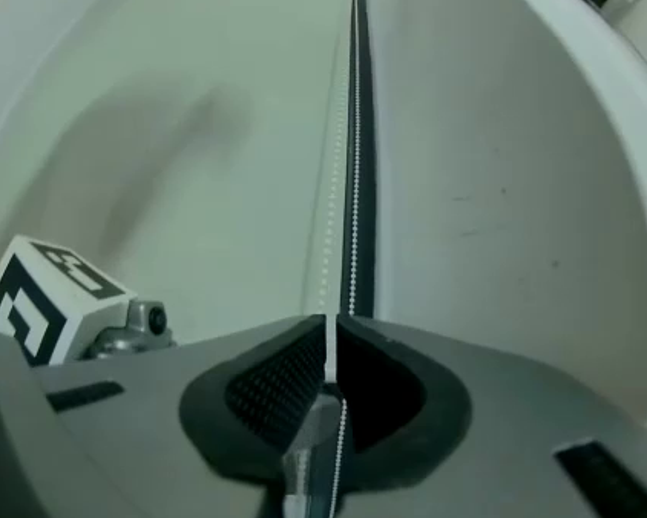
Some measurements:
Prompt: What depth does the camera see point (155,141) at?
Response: Around 21.9 centimeters.

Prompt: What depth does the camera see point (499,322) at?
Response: Around 9.5 centimeters.

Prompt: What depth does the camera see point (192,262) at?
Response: Around 21.3 centimeters.

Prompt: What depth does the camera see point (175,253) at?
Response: Around 21.2 centimeters.

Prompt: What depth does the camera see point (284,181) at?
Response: Around 23.1 centimeters.

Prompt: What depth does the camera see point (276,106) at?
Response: Around 23.9 centimeters.

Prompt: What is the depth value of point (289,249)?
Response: Around 22.6 centimeters.

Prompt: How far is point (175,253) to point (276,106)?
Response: Around 20.5 centimeters.

